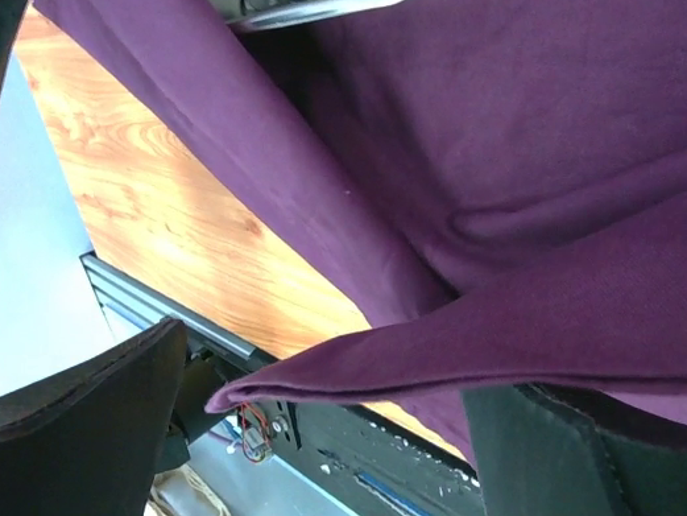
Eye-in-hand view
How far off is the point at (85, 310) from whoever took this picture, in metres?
Roughly 0.684 metres

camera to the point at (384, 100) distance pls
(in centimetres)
Roughly 22.1 centimetres

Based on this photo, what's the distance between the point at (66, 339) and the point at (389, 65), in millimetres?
Roughly 634 millimetres

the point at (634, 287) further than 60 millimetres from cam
Yes

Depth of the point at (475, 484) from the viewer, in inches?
Roughly 11.8 inches

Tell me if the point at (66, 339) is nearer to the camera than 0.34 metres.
No

